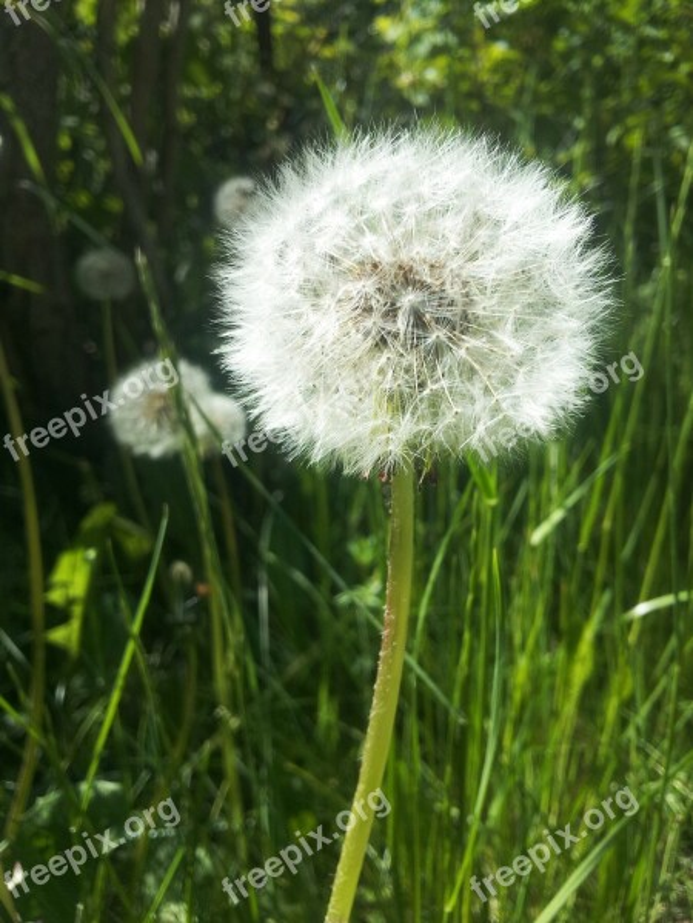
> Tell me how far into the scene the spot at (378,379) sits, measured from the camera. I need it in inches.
7.8in.
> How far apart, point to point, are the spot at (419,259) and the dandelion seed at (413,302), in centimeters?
0.6cm.
